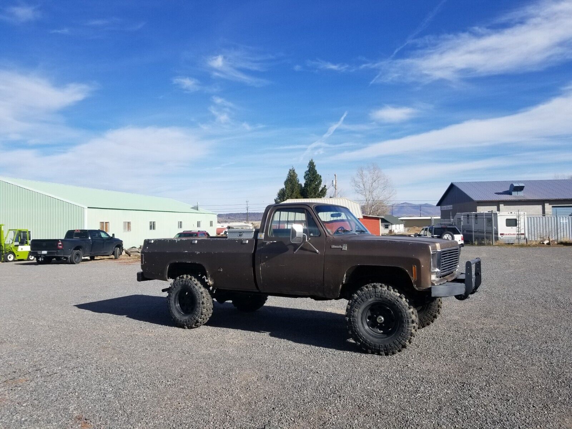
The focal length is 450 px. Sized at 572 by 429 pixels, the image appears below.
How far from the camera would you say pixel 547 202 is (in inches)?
1875

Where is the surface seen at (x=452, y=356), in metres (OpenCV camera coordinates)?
(2.20, 1.88, 5.91)

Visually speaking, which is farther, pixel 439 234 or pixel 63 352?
pixel 439 234

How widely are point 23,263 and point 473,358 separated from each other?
24.5 meters

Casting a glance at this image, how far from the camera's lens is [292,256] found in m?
6.90

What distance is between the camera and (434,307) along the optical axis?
24.5ft

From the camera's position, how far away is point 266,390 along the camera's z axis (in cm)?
483

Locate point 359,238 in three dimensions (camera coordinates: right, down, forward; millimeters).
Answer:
(1107, 360, 6785)

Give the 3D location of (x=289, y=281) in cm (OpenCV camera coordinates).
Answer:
(6, 103, 692)

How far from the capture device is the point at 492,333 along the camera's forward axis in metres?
7.13

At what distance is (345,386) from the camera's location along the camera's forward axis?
16.2 feet

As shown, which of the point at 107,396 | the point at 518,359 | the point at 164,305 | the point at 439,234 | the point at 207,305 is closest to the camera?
the point at 107,396

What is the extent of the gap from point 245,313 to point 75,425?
5.29 metres

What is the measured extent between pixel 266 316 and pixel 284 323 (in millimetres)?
723

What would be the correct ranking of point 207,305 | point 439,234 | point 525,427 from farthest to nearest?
point 439,234 → point 207,305 → point 525,427

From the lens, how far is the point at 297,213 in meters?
7.22

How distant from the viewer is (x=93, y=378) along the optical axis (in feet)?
17.2

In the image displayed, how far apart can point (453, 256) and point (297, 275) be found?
96.8 inches

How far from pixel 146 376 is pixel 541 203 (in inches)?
2026

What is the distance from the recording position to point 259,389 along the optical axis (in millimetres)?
4859

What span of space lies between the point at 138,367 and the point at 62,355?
134 centimetres

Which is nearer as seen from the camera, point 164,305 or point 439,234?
point 164,305

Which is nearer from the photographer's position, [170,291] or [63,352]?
[63,352]
